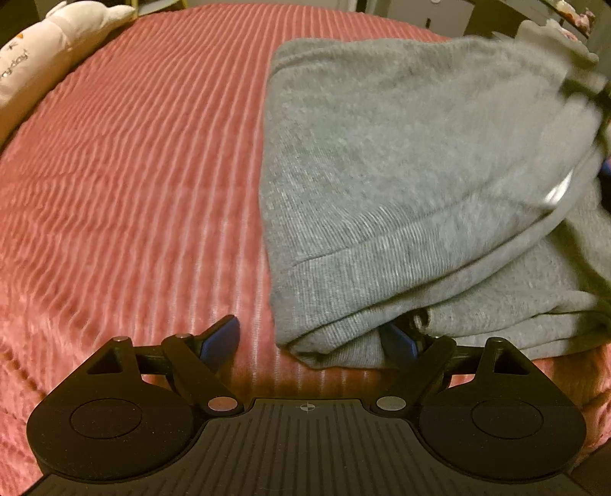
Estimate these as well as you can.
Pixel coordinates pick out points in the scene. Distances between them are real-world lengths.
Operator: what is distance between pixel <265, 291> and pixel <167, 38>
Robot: 0.450 meters
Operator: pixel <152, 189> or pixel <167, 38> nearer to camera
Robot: pixel <152, 189>
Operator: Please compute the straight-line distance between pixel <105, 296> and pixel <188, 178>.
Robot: 0.118 meters
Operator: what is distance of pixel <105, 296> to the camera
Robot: 0.172 meters
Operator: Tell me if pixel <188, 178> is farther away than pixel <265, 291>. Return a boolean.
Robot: true
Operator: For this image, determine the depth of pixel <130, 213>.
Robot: 0.203 meters
